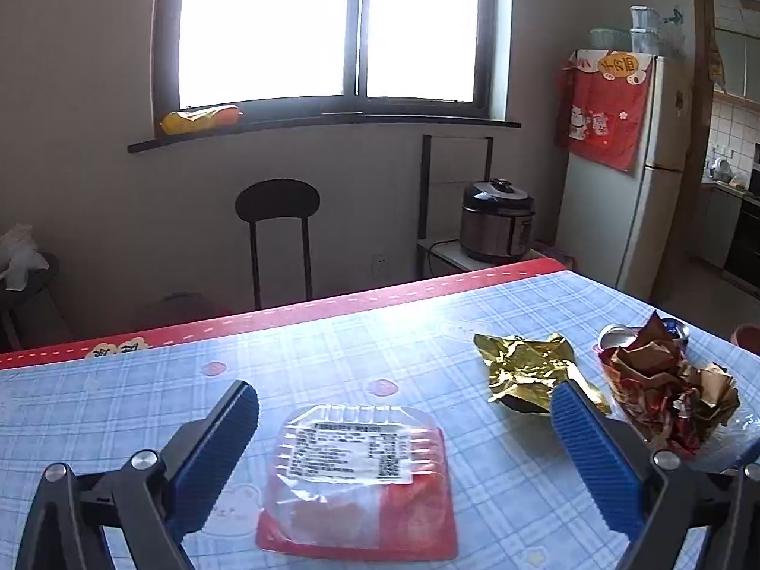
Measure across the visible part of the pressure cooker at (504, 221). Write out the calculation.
True size ≈ 25.9 cm
Edges: (461, 217), (532, 224)
Apparent size = √((532 − 461)² + (224 − 217)²) = 71 px
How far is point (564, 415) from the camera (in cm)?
9.8
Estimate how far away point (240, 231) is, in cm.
111.5
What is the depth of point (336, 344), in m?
0.40
